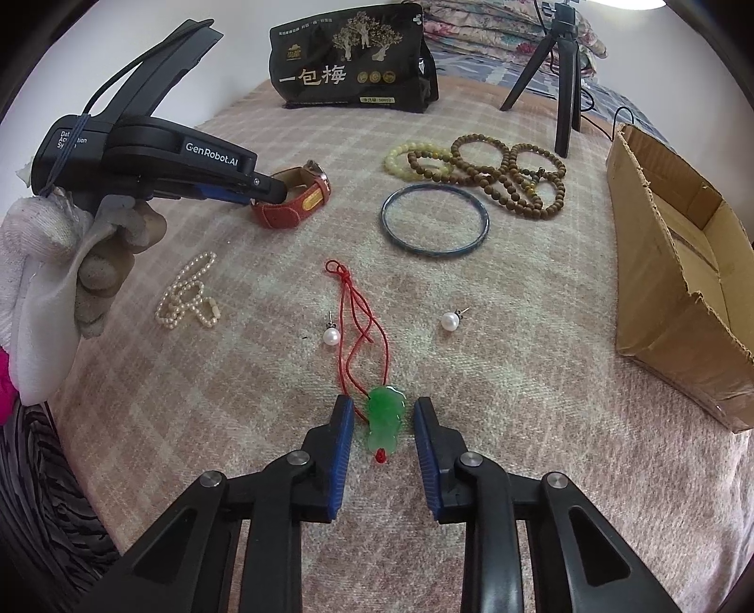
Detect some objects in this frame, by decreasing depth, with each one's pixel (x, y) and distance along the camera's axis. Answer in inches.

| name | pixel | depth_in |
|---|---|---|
| pearl bracelet | [391, 164] | 8.1 |
| pearl bracelet | [172, 306] | 6.4 |
| pearl earring | [331, 336] | 5.4 |
| pearl earring | [449, 321] | 5.3 |
| green jade pendant | [386, 406] | 4.7 |

